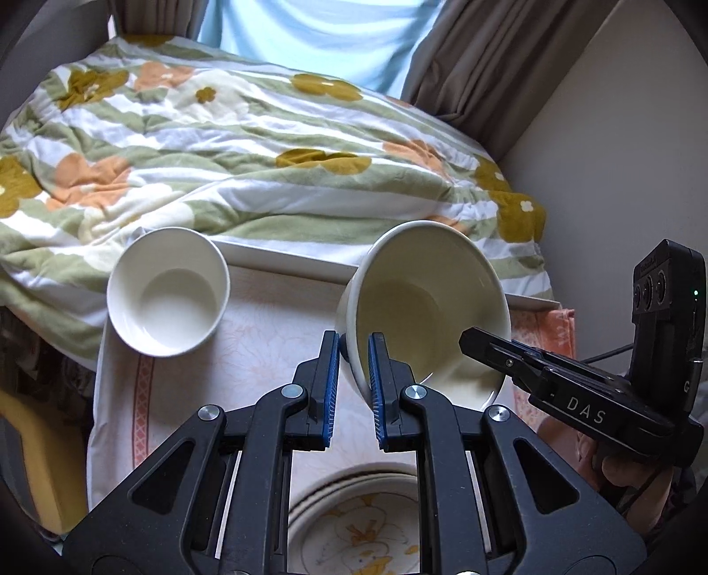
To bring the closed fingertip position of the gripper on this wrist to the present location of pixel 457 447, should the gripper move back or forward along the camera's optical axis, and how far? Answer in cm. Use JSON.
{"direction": "back", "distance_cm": 7.5}

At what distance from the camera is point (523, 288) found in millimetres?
752

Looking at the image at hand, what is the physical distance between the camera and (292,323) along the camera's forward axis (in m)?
0.28

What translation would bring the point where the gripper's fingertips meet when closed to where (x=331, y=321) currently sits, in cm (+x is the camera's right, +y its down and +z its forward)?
(-2.5, 1.9, 16.6)

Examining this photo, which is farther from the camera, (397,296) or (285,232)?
(285,232)

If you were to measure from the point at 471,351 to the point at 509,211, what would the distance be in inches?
33.77

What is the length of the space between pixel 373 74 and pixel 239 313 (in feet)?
4.61

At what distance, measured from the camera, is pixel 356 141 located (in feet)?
2.60

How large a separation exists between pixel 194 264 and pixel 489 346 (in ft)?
0.89

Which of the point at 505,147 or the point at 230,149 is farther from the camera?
the point at 505,147

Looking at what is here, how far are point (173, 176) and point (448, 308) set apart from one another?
65.1cm

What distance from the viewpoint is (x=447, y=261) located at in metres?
0.17

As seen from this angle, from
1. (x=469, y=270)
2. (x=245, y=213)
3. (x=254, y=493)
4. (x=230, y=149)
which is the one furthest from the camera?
(x=230, y=149)

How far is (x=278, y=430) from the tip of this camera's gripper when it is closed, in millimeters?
72

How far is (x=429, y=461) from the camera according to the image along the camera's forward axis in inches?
2.07

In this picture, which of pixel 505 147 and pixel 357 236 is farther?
pixel 505 147

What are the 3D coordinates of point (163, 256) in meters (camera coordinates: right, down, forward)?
(-0.194, -0.016, 0.229)

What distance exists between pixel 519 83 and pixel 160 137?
150.2cm

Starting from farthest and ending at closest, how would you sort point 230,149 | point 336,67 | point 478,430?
1. point 336,67
2. point 230,149
3. point 478,430

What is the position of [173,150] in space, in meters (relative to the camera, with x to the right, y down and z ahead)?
(-0.482, -0.326, 0.559)

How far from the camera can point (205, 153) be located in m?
0.59

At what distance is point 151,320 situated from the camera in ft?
0.72

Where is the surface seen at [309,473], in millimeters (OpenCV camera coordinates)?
(-44, 195, 211)

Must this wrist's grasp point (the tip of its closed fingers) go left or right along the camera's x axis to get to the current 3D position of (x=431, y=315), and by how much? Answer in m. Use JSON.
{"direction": "right", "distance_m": 0.055}

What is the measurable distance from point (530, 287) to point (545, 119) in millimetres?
815

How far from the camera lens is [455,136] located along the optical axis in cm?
111.4

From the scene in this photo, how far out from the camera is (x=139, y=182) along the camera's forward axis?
0.48 metres
